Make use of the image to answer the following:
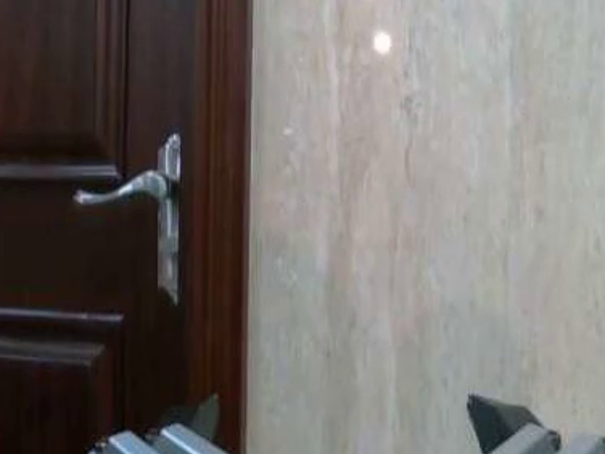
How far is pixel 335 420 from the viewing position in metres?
0.504

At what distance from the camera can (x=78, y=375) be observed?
0.654 m

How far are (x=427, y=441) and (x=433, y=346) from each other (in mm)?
68

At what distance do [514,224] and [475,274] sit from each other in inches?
1.94

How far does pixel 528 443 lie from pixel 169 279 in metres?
0.522

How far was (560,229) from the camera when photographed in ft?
1.543

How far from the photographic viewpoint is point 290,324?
0.513 m

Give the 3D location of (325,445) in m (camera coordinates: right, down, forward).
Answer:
(0.023, 0.159, 0.506)

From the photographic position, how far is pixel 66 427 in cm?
65.6

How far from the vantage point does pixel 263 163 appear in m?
0.518

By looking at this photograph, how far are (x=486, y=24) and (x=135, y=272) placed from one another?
1.465 feet

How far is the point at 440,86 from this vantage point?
48.9cm

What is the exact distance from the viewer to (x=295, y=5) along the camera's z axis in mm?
513

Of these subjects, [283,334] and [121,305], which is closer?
[283,334]

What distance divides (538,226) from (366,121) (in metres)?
0.175

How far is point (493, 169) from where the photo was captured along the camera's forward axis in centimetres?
48.1

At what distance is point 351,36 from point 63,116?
38.3cm

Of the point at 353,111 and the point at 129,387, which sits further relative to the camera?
the point at 129,387

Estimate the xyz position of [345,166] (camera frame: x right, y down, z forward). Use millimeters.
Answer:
(41, -44, 504)

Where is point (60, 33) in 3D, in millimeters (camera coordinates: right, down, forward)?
(-305, -183, 666)
